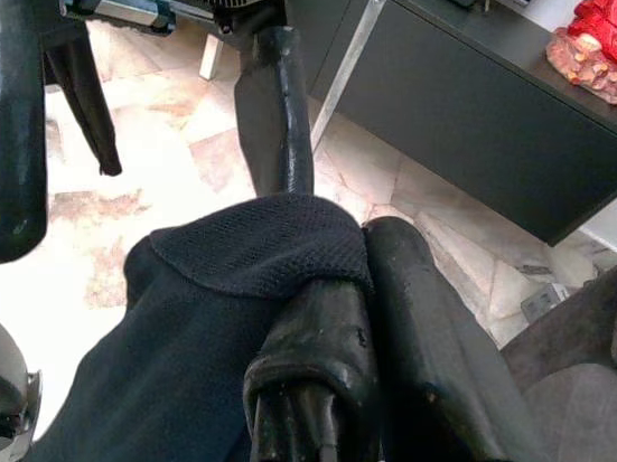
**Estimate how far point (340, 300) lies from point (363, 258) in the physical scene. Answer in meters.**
That's roughly 0.01 m.

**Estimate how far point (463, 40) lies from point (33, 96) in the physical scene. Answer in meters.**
That's roughly 1.03 m.

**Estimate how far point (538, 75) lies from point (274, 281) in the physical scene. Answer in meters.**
That's roughly 1.08 m.

